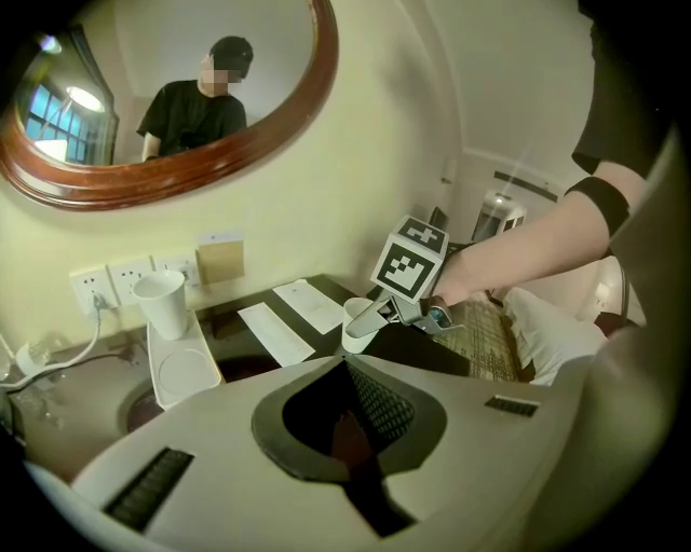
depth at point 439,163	137.7 cm
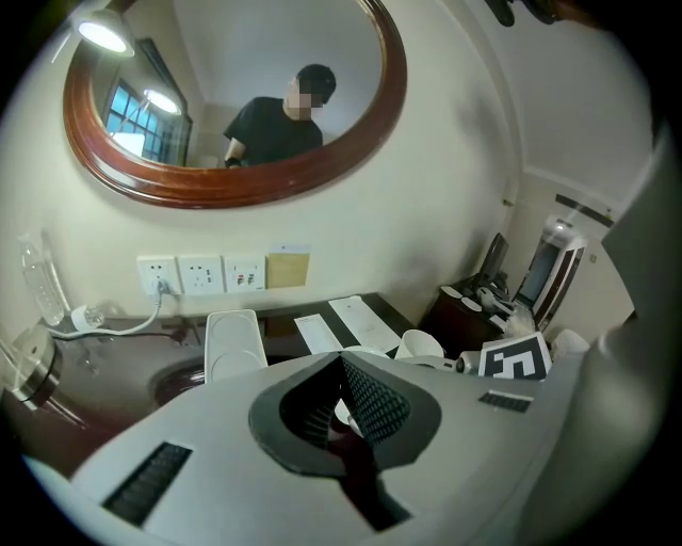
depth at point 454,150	49.5 cm
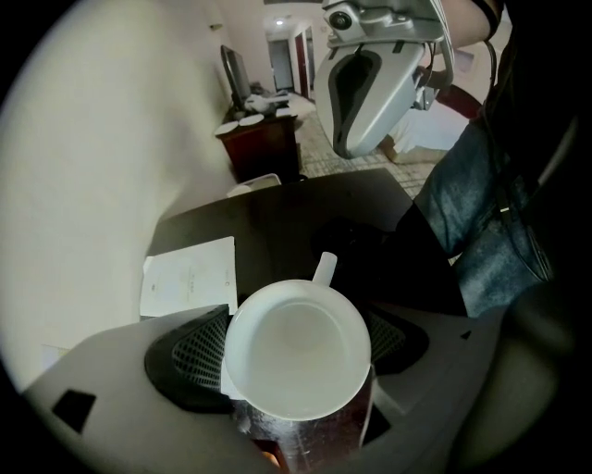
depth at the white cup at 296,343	7.5 cm
